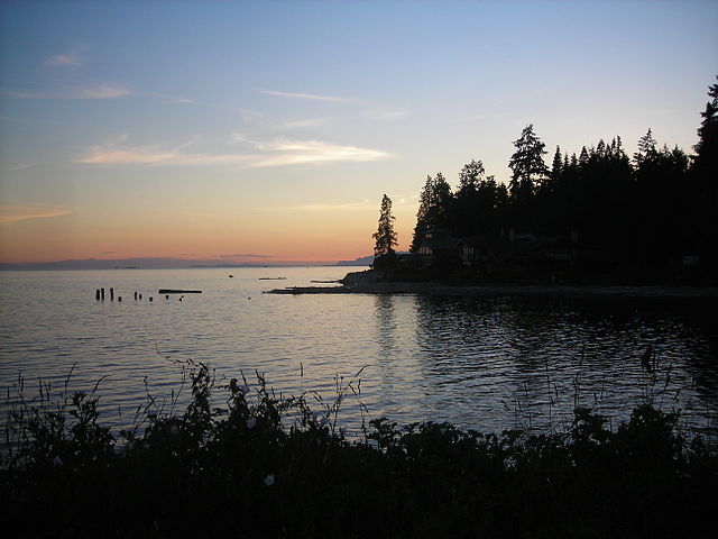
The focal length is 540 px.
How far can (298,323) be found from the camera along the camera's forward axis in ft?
157

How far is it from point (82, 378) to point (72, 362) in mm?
5155

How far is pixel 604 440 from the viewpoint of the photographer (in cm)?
766

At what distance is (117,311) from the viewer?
6375 cm

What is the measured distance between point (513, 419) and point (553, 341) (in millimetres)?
18411

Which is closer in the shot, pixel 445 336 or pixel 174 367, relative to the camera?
pixel 174 367

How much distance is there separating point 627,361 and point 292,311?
41275 mm

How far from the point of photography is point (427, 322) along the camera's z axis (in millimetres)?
45312

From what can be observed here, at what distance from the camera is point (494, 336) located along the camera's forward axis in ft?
116

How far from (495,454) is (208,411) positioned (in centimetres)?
397

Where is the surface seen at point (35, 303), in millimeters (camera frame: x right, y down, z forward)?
(-44020, 4654, 73250)

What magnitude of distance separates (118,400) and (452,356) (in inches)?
641

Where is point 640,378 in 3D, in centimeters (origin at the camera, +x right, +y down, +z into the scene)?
(1110, 432, 2128)

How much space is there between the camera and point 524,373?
23.1m

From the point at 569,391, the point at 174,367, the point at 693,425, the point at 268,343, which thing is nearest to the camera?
the point at 693,425

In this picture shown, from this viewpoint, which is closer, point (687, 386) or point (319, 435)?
point (319, 435)

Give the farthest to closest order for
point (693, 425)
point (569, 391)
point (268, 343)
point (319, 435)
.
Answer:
1. point (268, 343)
2. point (569, 391)
3. point (693, 425)
4. point (319, 435)

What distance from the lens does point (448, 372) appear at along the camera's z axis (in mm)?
23578

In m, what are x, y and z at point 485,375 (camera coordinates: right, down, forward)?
(5.33, 4.48, 22.73)

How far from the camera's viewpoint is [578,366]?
80.6ft

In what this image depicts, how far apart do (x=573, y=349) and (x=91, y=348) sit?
28.1 m

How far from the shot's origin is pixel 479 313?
50375mm

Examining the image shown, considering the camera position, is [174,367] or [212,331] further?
[212,331]
